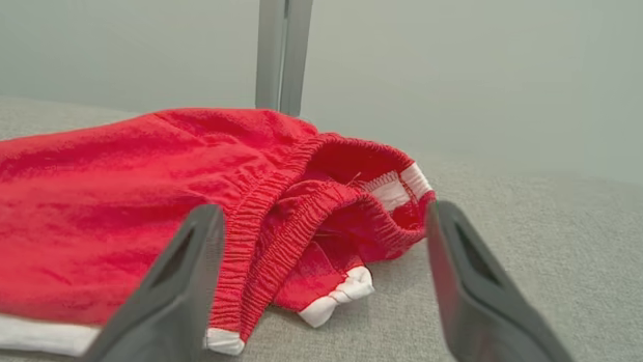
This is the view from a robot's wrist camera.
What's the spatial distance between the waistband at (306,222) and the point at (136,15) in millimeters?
577
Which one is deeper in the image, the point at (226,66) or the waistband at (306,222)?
point at (226,66)
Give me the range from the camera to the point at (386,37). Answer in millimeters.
729
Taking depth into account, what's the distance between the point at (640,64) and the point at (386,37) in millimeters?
378
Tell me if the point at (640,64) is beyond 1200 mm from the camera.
No.
